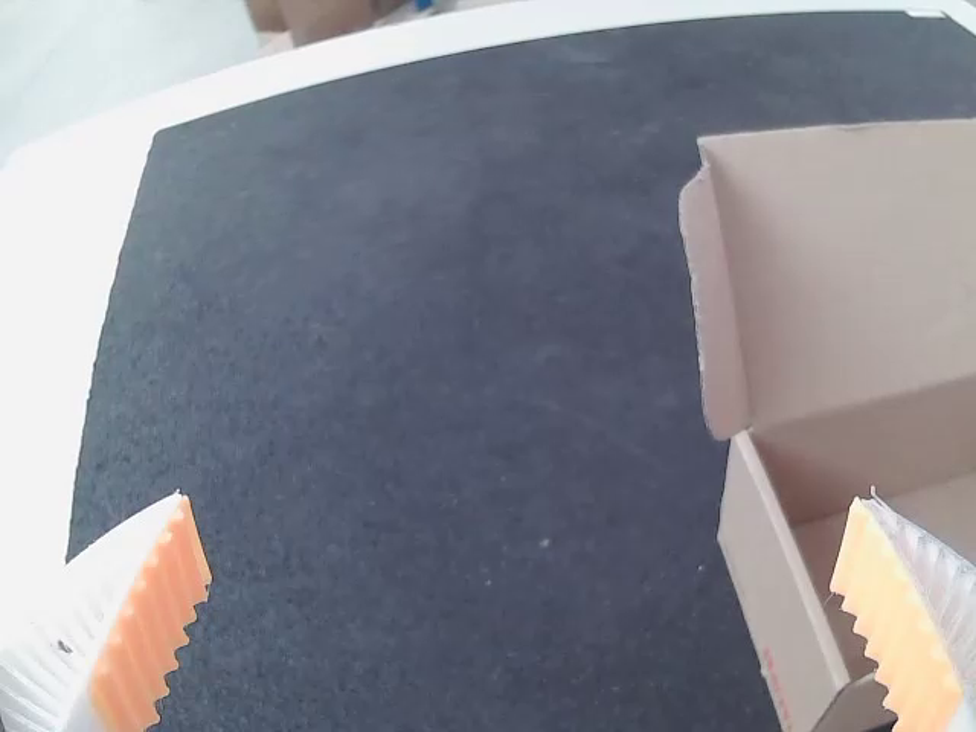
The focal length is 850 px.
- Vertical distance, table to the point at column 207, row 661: 0.0 inches
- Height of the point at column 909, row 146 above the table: 6.7 inches
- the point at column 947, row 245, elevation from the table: 5.4 inches
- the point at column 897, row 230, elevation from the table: 5.6 inches
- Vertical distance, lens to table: 14.2 inches
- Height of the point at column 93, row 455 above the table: 0.0 inches
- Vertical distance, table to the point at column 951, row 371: 3.8 inches
